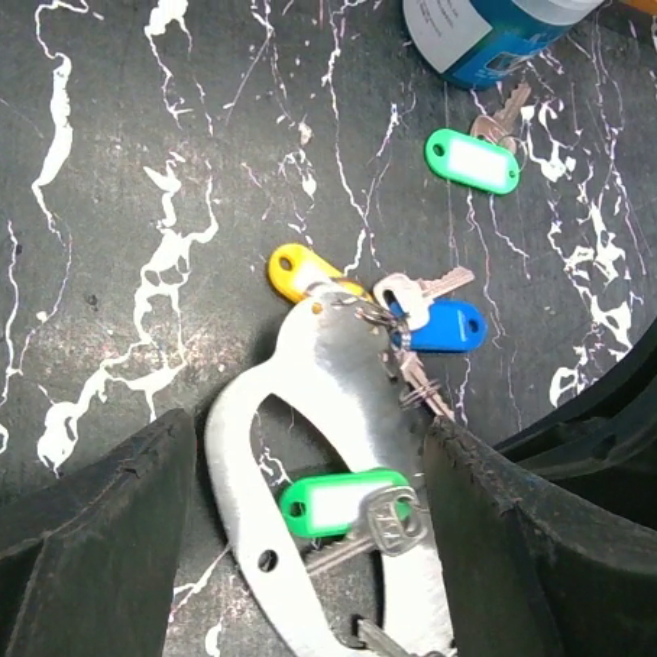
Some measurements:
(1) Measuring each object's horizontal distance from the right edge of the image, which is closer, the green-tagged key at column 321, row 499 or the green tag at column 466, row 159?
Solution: the green tag
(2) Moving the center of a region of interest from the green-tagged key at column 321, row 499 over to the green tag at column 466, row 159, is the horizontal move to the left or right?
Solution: right
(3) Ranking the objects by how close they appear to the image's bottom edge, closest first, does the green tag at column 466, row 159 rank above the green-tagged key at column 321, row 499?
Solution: no
